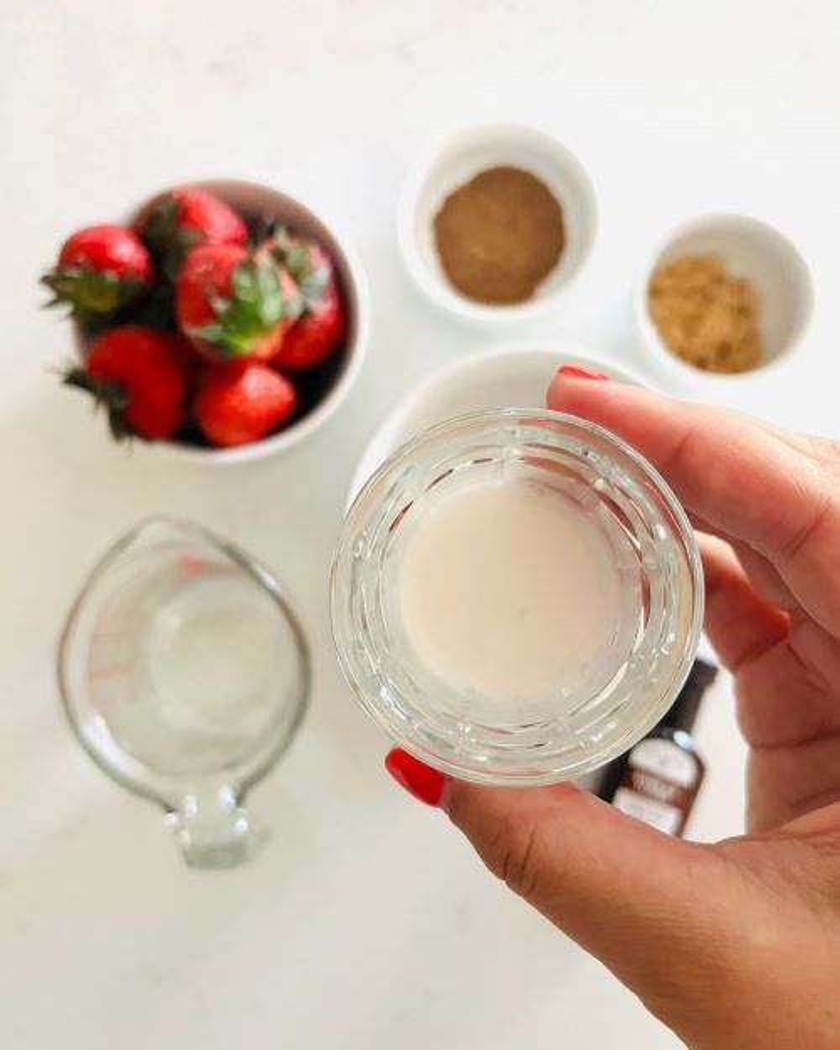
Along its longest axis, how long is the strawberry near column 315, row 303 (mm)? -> 45 mm
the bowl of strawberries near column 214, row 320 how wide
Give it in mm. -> 111 mm
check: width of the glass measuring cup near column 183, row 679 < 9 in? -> Yes
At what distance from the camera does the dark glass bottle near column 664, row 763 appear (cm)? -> 55.9 cm
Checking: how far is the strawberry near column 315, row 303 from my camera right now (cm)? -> 54.2 cm
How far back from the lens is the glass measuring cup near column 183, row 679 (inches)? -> 23.1 in
